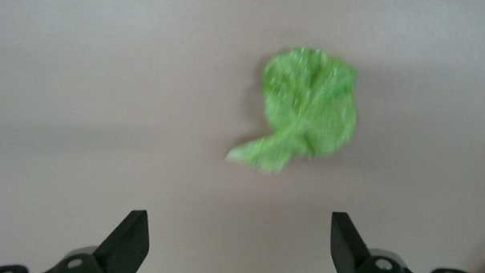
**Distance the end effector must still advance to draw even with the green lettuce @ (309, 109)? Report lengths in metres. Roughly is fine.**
The axial distance from the jaws to the green lettuce @ (309, 109) is 0.20 m.

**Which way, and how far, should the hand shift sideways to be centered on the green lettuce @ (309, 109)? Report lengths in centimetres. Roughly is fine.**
The side offset from the fingertips to the green lettuce @ (309, 109) works out to 7 cm to the right.

